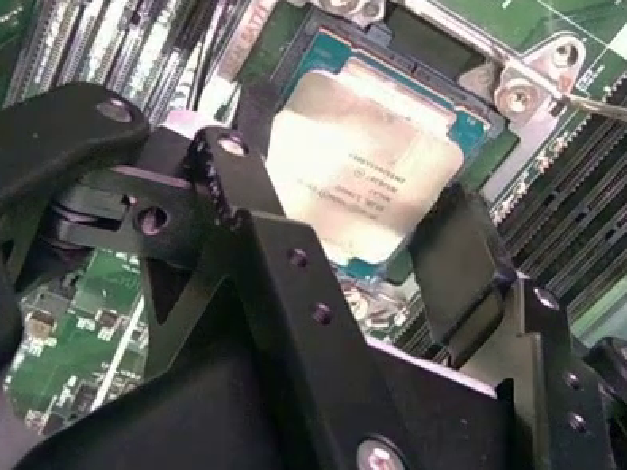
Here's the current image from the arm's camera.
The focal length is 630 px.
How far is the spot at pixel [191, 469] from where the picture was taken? 2.5 inches.
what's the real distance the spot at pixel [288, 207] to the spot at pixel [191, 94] 1.4 inches.
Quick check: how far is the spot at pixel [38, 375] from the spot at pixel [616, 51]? 7.4 inches.
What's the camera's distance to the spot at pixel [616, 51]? 5.5 inches.
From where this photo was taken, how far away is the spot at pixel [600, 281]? 6.9 inches.
